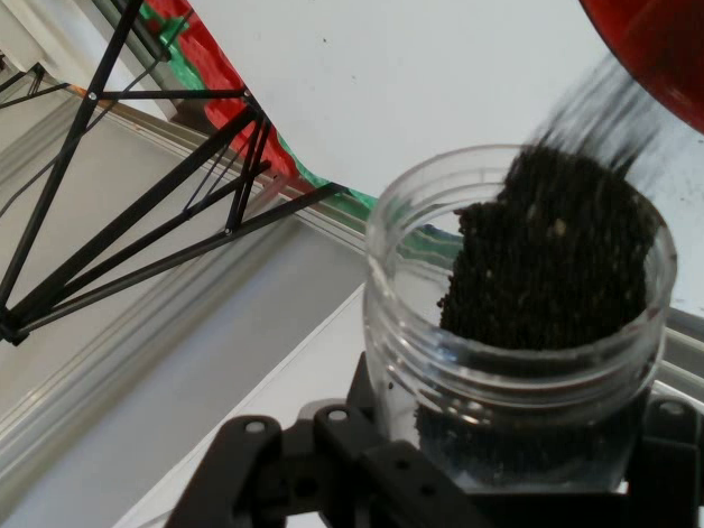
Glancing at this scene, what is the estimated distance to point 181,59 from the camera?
3.692 feet

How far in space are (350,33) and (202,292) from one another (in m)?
0.677

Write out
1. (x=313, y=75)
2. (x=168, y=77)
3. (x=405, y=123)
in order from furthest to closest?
(x=168, y=77), (x=313, y=75), (x=405, y=123)

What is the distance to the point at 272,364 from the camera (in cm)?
92.1

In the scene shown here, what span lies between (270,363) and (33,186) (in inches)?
52.29

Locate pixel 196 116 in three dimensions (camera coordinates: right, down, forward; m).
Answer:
(-0.345, -0.330, 1.514)

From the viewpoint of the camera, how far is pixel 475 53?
1.297 feet

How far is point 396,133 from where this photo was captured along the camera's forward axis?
0.556 meters

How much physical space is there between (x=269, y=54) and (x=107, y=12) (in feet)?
2.205

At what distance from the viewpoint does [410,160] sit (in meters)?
0.577

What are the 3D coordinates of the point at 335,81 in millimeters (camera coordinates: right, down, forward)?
(-14, -154, 573)

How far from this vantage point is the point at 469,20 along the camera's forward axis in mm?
377

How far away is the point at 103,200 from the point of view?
160.8cm

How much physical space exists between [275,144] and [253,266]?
0.667 feet

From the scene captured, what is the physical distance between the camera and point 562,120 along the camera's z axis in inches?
14.98

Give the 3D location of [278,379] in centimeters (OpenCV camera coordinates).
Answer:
(-9.7, 15.3, 89.5)

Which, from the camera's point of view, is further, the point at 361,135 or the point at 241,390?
the point at 241,390

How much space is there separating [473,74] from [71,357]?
881mm

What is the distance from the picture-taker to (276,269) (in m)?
1.087

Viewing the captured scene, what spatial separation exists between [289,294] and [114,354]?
0.295m

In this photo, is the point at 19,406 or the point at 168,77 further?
the point at 168,77

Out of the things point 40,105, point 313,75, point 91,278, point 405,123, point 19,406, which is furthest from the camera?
point 40,105
